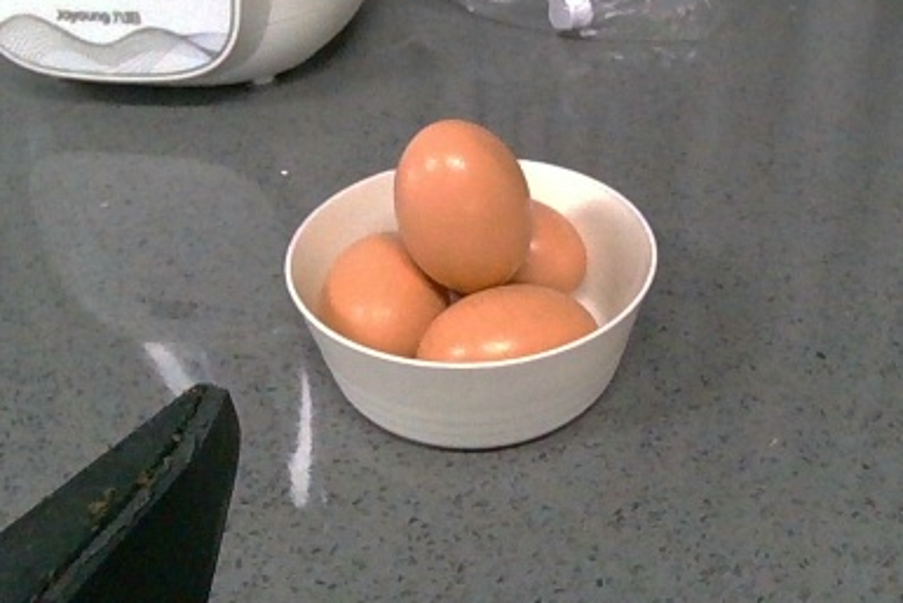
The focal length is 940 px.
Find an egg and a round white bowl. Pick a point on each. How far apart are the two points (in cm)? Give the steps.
Egg: at (460, 184), depth ≈ 28.1 cm
Round white bowl: at (435, 402), depth ≈ 27.0 cm
Gap across the image ≈ 6.4 cm
Depth gap = 28.1 − 27.0 = 1.1 cm
Straight-line distance = √(gap across the image² + depth gap²) = √(6.4² + 1.1²) = 6.5 cm
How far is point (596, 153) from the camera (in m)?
0.461
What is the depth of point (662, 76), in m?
0.545
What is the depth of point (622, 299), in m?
0.316
